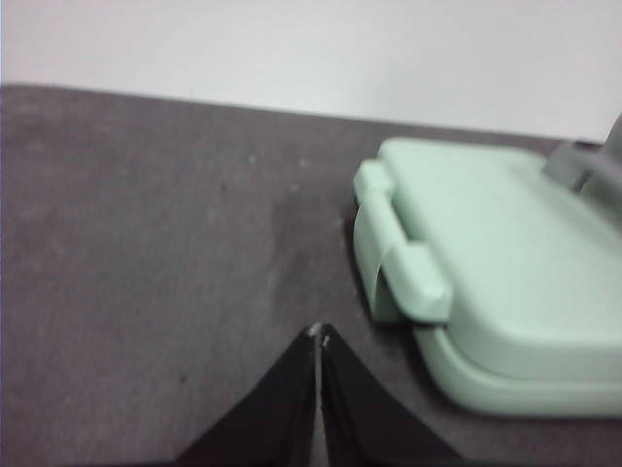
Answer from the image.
> Give me the depth of point (303, 24).
63.6cm
> how about point (336, 223), is it farther than 96cm from the camera
Answer yes or no.
no
> So how far away from us is point (358, 375) in this picture?
9.1cm
> Let me know the depth of point (271, 302).
32.8cm
